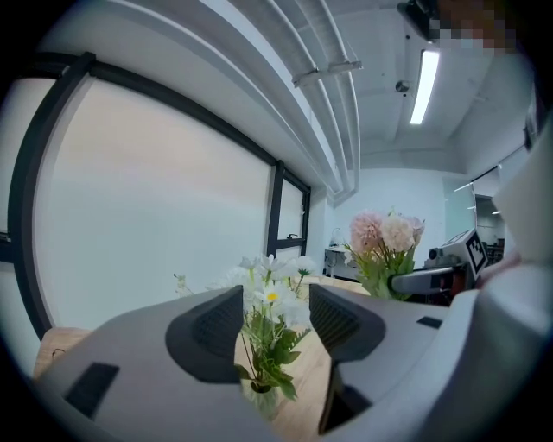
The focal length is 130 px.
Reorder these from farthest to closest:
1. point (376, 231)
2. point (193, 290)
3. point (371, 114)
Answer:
point (371, 114), point (193, 290), point (376, 231)

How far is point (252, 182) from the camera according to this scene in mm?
1132

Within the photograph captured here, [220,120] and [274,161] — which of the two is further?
[274,161]

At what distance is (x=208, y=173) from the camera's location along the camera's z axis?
2.549 ft

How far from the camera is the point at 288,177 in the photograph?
150.1 cm

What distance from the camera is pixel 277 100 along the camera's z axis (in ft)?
2.51

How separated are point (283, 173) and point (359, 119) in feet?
7.61

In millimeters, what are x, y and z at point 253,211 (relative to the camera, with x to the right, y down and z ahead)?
(-210, -86, 1165)

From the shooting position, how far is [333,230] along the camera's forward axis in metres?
2.65

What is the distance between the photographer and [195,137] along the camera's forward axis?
0.66 m

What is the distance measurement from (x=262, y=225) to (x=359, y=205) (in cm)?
225.5

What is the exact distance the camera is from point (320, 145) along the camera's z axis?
1.28 metres

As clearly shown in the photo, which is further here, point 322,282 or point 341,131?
point 341,131

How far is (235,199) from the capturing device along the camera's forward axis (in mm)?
985

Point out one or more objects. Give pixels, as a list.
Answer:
- small glass vase (260, 399)

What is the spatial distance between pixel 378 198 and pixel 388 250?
9.566ft

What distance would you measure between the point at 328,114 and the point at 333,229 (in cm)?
225.7

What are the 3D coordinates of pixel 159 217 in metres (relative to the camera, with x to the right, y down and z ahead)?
(-0.622, -0.018, 0.554)
